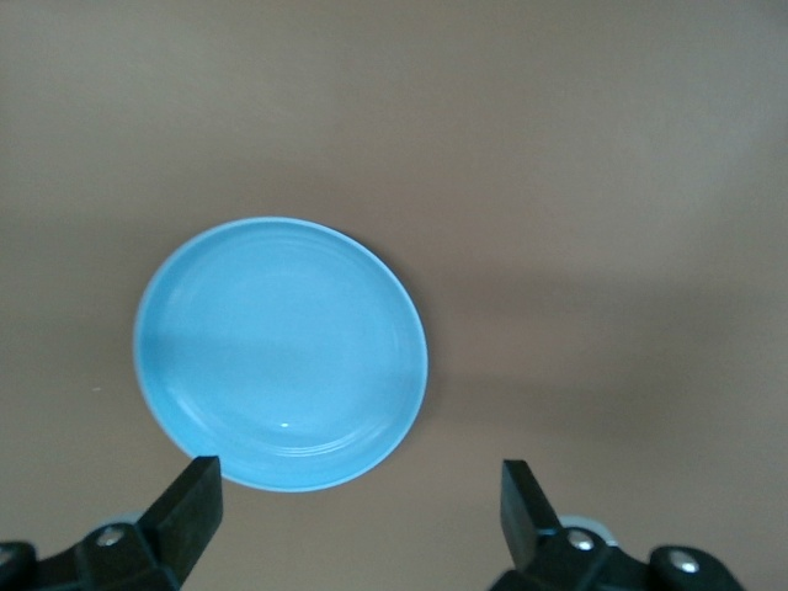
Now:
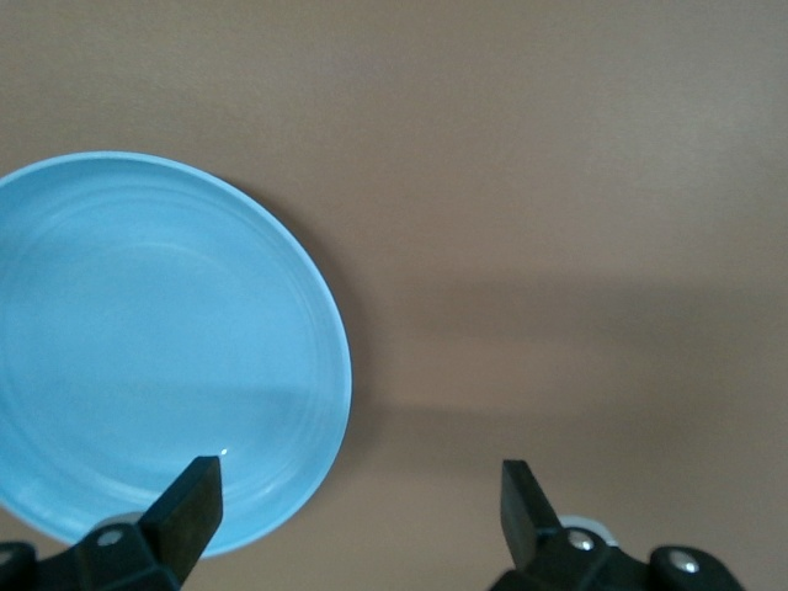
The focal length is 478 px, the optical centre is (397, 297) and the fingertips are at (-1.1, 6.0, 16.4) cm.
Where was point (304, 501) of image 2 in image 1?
[396, 445]
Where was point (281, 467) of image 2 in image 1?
[381, 421]
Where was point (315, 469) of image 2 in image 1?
[406, 421]
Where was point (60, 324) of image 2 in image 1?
[219, 327]
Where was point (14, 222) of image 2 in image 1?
[194, 264]
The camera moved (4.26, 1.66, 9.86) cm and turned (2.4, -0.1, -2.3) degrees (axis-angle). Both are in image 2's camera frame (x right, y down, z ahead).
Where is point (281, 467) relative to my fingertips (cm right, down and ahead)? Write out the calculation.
Match in image 1: (381, 421)
Lens distortion: small
With the camera's turn undone = (381, 421) rotated by (-2.4, 0.1, 2.3) degrees = (376, 442)
Disparity in x = 376 − 281 = 95 px
Pixels from centre = 376 − 397 = -21 px
Depth = (focal length × move right − pixels from centre × move ahead) / disparity = (478 × 4.26 − (-21) × 9.86) / 95 = (2036.28 − (-207.06)) / 95 = 2243.34 / 95 = 23.6 cm
Right of the camera = (x − centre x) × depth / focal length = (281 − 397) × 23.6 / 478 = -5.7 cm
Down from the camera = (y − centre y) × depth / focal length = (467 − 297) × 23.6 / 478 = 8.4 cm
Offset = (right, down, depth) − fingertips = (-5.7, 8.4, 23.6) − (-1.1, 6.0, 16.4) = (-4.6, 2.4, 7.2) cm
Would closing now pinch that exact spot? no
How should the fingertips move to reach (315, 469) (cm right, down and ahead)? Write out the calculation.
Match in image 1: (406, 421)
Lens distortion: small
With the camera's turn undone = (406, 421) rotated by (-2.4, 0.1, 2.3) degrees = (401, 443)
Disparity in x = 401 − 315 = 86 px
Pixels from centre = 401 − 397 = 4 px
Depth = (focal length × move right − pixels from centre × move ahead) / disparity = (478 × 4.26 − 4 × 9.86) / 86 = (2036.28 − 39.44) / 86 = 1996.84 / 86 = 23.2 cm
Right of the camera = (x − centre x) × depth / focal length = (315 − 397) × 23.2 / 478 = -4.0 cm
Down from the camera = (y − centre y) × depth / focal length = (469 − 297) × 23.2 / 478 = 8.3 cm
Offset = (right, down, depth) − fingertips = (-4.0, 8.3, 23.2) − (-1.1, 6.0, 16.4) = (-2.9, 2.3, 6.8) cm
Would closing now pinch that exact spot? no
